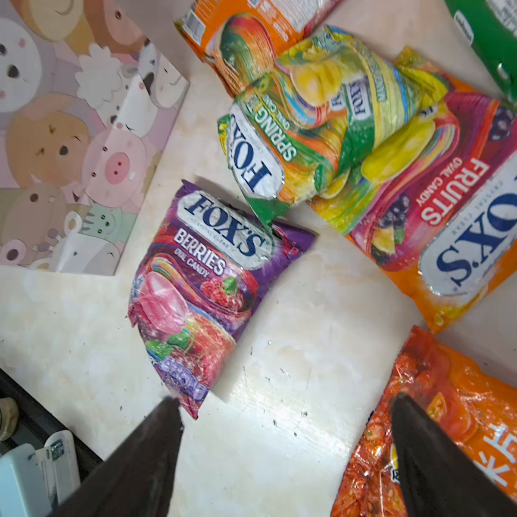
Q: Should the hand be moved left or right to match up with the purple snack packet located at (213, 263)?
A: left
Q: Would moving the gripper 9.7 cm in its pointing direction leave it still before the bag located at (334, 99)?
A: yes
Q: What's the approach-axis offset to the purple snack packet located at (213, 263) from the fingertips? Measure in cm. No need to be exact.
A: around 13 cm
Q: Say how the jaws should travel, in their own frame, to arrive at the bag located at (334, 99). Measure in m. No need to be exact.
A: 0.04 m to the right; 0.08 m up; 0.15 m forward
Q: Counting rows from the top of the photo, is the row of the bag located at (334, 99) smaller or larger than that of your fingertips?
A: smaller
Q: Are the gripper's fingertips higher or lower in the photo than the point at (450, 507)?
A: higher
